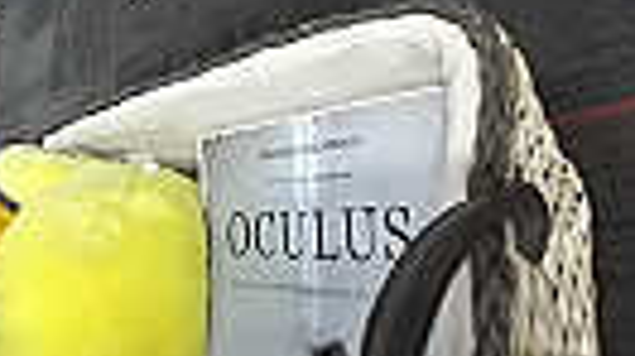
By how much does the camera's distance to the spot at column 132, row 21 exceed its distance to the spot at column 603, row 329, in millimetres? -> 546
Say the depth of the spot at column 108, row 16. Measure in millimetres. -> 1034
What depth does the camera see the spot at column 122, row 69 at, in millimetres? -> 954
